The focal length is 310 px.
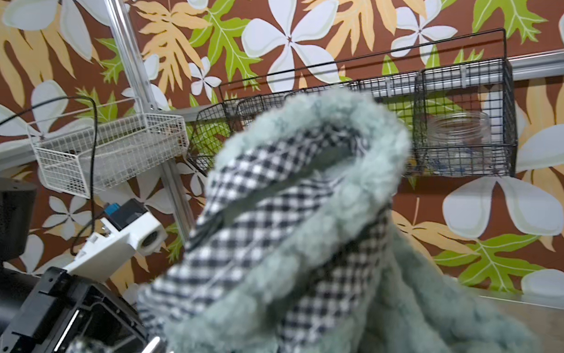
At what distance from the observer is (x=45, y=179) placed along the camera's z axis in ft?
2.282

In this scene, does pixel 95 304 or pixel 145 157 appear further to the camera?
pixel 145 157

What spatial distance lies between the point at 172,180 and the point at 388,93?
0.679m

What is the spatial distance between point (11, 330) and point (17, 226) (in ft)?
0.275

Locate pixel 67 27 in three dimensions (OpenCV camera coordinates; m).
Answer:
(-0.487, -0.320, 0.737)

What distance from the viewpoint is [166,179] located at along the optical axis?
95.3 centimetres

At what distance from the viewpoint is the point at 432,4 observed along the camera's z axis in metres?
0.467

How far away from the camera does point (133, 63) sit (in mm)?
848

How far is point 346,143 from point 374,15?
0.532 meters

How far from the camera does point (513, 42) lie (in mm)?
434

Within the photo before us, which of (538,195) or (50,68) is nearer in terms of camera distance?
(538,195)

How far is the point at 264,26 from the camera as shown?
0.631 meters

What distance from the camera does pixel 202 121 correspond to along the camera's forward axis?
0.822 metres

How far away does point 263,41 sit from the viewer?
645 millimetres

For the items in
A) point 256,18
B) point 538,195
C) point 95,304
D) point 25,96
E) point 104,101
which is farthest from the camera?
point 104,101

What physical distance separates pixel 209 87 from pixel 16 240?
547 mm

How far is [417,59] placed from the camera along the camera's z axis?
0.509m

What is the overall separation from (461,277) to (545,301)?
0.452ft

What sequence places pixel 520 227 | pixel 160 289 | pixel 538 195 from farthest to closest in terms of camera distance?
pixel 520 227, pixel 538 195, pixel 160 289

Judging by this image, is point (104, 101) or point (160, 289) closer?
point (160, 289)

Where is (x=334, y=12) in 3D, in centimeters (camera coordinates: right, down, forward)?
(9.8, -27.9, 54.8)

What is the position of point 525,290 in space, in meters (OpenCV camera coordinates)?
(0.464, 0.202, 0.571)

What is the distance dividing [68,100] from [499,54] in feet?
2.847
